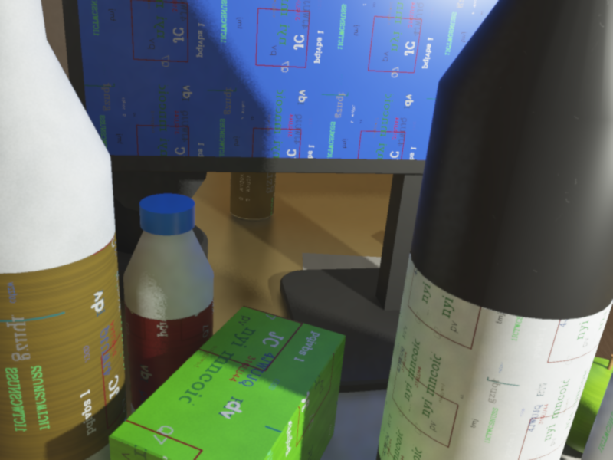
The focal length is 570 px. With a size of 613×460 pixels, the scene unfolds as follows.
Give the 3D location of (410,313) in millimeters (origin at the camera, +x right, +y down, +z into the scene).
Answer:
(47, 38, 259)

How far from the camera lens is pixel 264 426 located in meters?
0.265

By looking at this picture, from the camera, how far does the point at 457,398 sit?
24.4cm

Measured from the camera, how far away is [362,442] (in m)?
0.365

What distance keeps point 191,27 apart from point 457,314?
0.810 feet

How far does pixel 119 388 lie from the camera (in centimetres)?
29.9

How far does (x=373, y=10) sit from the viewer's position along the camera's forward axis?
379 mm

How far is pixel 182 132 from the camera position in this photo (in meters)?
0.388

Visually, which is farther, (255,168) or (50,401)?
(255,168)

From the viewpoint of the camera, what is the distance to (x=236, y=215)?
0.675 metres

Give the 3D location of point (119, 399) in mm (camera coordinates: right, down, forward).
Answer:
(-98, 89, 302)

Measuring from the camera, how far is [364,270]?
22.08 inches

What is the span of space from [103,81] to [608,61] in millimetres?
291

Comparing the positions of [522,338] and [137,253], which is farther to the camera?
[137,253]

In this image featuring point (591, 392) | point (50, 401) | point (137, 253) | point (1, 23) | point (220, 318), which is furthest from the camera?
point (220, 318)

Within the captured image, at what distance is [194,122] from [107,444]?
206mm

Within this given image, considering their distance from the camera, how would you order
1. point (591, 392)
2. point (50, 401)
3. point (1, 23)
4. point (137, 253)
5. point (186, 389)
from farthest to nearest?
point (591, 392) > point (137, 253) > point (186, 389) > point (50, 401) > point (1, 23)

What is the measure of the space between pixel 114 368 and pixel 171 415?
44mm

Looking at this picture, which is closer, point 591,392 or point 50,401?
point 50,401

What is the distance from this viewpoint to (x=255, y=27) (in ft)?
1.213

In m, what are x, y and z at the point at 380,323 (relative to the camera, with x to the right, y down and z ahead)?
(0.061, 0.078, 0.475)

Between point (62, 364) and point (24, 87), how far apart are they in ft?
0.400

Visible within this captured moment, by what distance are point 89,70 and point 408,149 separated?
22.6 centimetres
